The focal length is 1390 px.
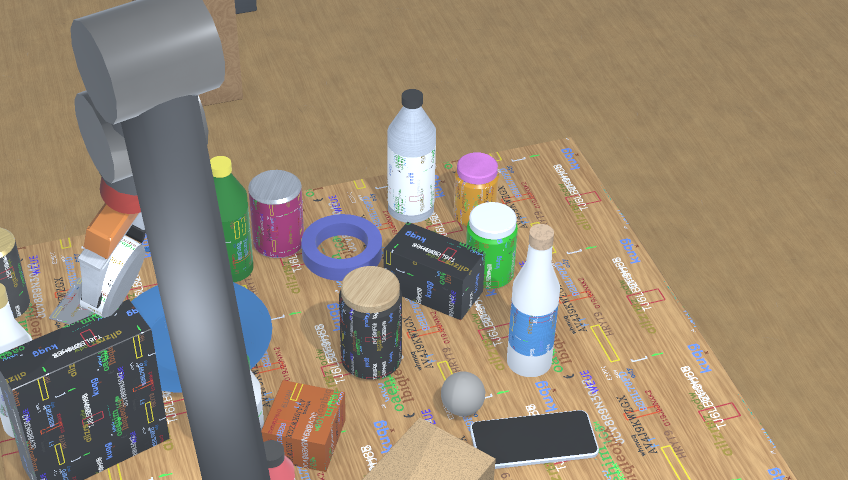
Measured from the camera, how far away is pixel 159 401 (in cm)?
169.7

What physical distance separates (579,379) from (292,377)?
0.378m

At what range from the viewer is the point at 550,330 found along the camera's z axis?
178.9 centimetres

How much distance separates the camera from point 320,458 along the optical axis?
1.699m

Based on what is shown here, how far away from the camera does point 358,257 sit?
1.967 meters

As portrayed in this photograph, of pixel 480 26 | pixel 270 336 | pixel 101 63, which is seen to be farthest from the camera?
pixel 480 26

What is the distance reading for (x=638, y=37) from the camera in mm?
3767

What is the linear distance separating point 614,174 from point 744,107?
0.451 meters

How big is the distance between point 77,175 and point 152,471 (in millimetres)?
1720

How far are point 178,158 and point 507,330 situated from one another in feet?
2.927

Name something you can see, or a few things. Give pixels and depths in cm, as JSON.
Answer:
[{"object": "box", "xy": [436, 269], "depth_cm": 187.3}, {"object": "can", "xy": [276, 213], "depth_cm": 193.5}]

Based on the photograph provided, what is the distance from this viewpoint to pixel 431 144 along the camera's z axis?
197.7 cm

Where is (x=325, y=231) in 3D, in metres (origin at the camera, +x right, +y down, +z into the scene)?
(-0.143, -0.012, 2.018)

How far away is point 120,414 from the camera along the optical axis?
167.0cm

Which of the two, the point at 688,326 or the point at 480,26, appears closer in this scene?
the point at 688,326

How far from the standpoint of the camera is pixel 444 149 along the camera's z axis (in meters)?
3.397

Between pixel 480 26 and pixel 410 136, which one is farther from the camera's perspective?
pixel 480 26

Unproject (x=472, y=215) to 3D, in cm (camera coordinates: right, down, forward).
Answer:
(6.6, -3.4, 190.7)
